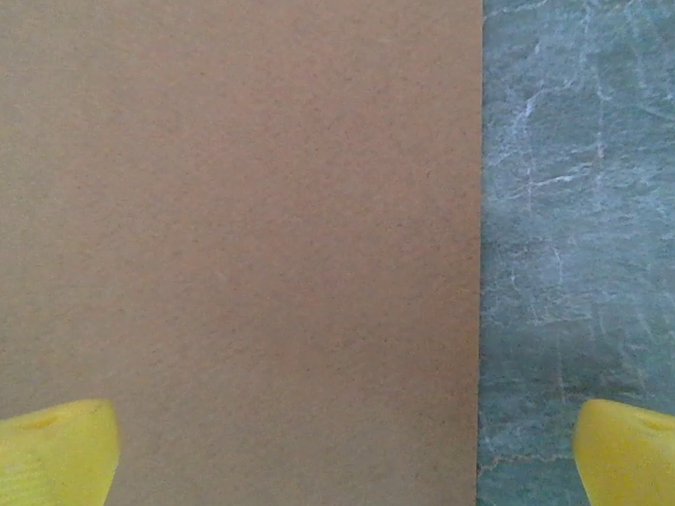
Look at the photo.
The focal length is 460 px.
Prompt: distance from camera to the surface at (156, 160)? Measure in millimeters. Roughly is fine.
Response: about 141 millimetres

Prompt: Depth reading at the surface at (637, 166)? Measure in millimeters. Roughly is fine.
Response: about 107 millimetres

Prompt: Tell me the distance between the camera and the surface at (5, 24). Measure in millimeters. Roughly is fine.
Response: about 159 millimetres

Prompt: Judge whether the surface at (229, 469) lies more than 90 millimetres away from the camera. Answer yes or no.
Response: yes

